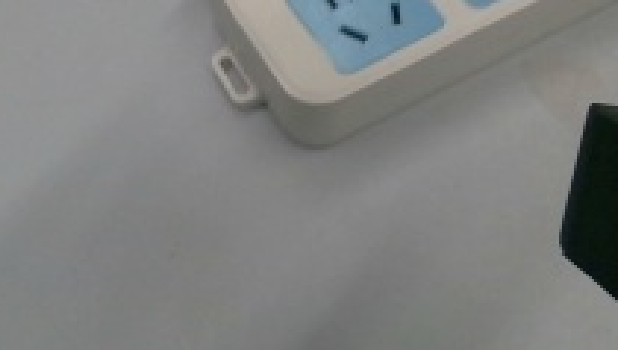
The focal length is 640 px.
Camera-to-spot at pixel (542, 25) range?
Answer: Estimated at 19.9 centimeters.
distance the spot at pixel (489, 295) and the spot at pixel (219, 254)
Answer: That's roughly 7.2 centimeters.
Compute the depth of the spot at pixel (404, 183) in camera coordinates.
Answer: 18.8 centimeters from the camera.
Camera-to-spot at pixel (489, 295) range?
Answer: It's roughly 17.5 centimeters from the lens.
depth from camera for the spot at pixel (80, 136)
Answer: That's 19.7 centimeters.
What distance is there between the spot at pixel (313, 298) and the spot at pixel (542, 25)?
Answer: 10.6 centimeters
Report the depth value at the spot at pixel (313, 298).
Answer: Around 17.8 centimeters.
